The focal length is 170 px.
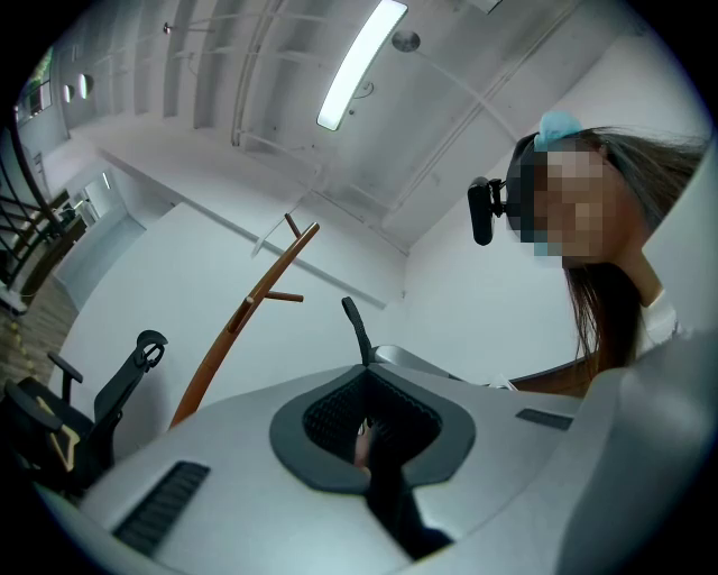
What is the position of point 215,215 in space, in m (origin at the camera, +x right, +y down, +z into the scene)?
(-1.198, -0.591, 1.099)

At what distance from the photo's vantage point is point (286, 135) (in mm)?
1470

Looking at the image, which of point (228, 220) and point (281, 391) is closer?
point (281, 391)

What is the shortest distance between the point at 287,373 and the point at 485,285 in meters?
1.314

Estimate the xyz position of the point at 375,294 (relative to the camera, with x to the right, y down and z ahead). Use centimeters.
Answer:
(13.7, 7.9, 147.5)

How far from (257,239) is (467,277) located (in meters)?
1.593

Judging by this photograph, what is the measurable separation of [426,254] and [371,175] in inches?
40.36

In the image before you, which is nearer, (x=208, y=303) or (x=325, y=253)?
(x=208, y=303)

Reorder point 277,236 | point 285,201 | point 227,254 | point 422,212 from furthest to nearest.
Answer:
point 422,212, point 285,201, point 277,236, point 227,254

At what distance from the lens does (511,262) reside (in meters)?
0.785

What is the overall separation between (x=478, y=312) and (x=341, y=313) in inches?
36.71

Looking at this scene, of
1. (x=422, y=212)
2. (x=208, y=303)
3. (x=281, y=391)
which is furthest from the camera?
(x=422, y=212)

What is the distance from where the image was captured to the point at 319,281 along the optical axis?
1323mm

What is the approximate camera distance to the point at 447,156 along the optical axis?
3.948 feet

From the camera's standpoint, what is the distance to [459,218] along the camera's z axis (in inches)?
54.62

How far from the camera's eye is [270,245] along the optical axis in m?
1.227

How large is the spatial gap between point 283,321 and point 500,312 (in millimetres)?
1291

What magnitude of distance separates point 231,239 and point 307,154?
50.84 inches

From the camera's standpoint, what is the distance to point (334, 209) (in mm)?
1760

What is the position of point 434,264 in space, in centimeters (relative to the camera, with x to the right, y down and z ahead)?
(67.5, -19.2, 144.3)

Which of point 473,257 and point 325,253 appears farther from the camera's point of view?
point 325,253

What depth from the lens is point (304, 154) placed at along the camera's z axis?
1563 mm

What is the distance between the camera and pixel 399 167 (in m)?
1.497
